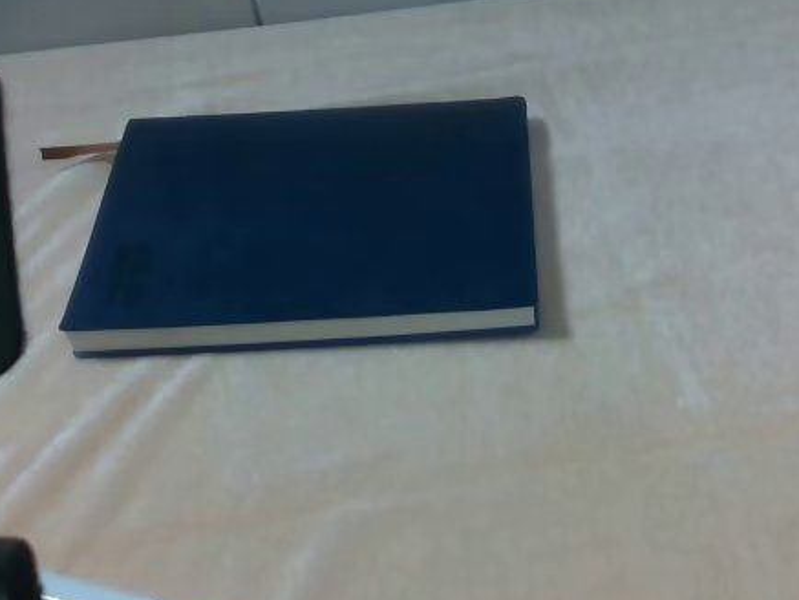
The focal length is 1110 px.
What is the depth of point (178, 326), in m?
0.486
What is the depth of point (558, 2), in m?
0.669
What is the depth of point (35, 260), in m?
0.551
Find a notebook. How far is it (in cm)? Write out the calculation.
Location: (339, 225)
Opposite edges: (90, 240), (530, 214)
Apparent span = √((530 - 90)² + (240 - 214)²) = 441 px
Physical span ≈ 20.8 cm
Depth = focal length × physical span / apparent span = 1110 × 20.8 / 441 = 52.4 cm
